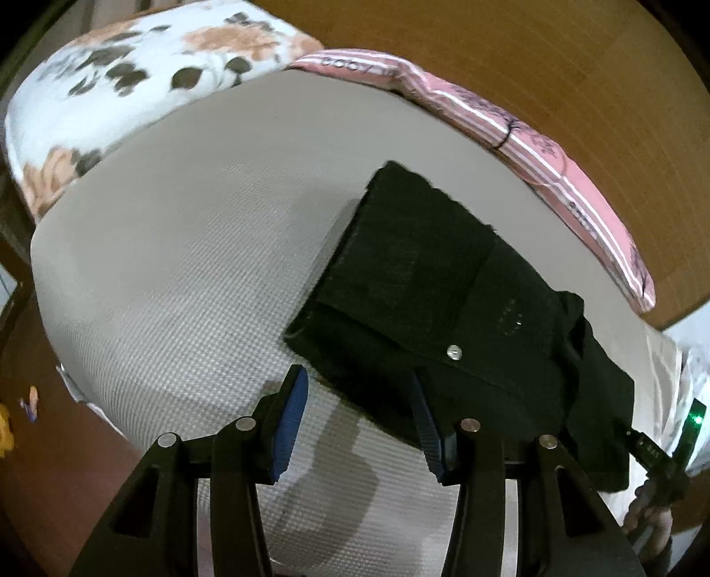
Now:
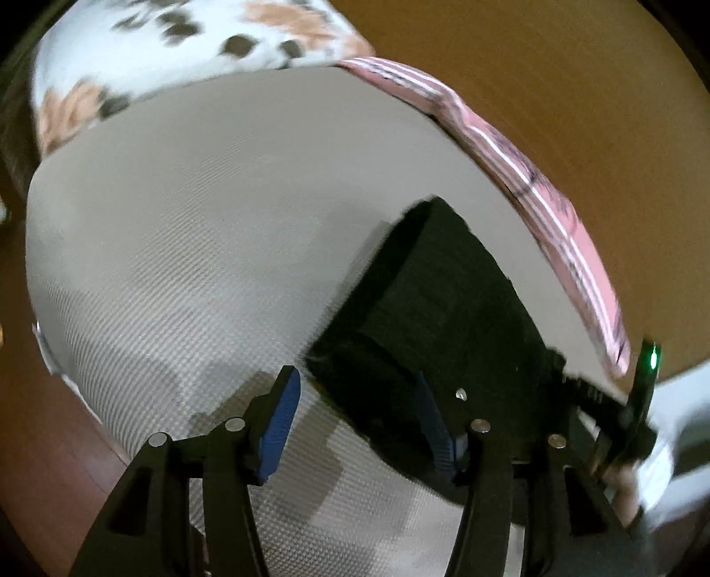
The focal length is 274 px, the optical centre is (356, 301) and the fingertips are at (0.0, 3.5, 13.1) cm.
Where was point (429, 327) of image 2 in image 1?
[394, 286]
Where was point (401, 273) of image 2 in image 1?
[352, 237]
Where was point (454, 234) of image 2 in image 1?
[407, 191]
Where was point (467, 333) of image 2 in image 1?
[441, 288]
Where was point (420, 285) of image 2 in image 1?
[374, 245]
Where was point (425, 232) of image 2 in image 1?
[374, 195]
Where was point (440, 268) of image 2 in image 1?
[396, 225]
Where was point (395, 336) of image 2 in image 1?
[356, 300]
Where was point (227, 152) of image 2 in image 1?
[195, 174]
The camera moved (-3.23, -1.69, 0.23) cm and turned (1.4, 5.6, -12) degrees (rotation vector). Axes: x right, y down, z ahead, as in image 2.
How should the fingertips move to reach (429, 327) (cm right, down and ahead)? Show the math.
Match in image 1: (394, 286)
Lens distortion: small
Corrected for the turn = (394, 286) rotated by (-1.4, -5.6, 12) degrees = (369, 298)
Shift in x = 369 - 429 = -60 px
Pixels from centre = 369 - 356 = 13 px
Depth = (focal length * move right - pixels from centre * move ahead) / shift = (274 * (-3.23) - 13 * 0.23) / (-60) = (-885.02 - 2.99) / (-60) = -888.01 / (-60) = 14.8 cm
Right of the camera ≈ 4.1 cm
Down from the camera ≈ 1.5 cm
Offset = (right, down, depth) - fingertips = (4.1, 1.5, 14.8) - (0.0, 3.5, 13.1) = (4.1, -2.0, 1.7) cm
Would the fingertips close on that exact spot? no
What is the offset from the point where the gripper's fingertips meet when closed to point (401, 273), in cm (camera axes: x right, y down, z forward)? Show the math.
Match in image 1: (352, 237)
Lens distortion: small
Corrected for the turn = (352, 237) rotated by (-1.4, -5.6, 12) degrees = (338, 242)
Shift in x = 338 - 401 = -63 px
Pixels from centre = 338 - 356 = -18 px
Depth = (focal length * move right - pixels from centre * move ahead) / shift = (274 * (-3.23) - (-18) * 0.23) / (-63) = (-885.02 - (-4.14)) / (-63) = -880.88 / (-63) = 14.0 cm
Right of the camera = (x - centre x) * depth / focal length = (401 - 356) * 14.0 / 274 = 2.3 cm
Down from the camera = (y - centre y) * depth / focal length = (273 - 301) * 14.0 / 274 = -1.4 cm
Offset = (right, down, depth) - fingertips = (2.3, -1.4, 14.0) - (0.0, 3.5, 13.1) = (2.3, -4.9, 0.9) cm
Would the fingertips close on that exact spot? no
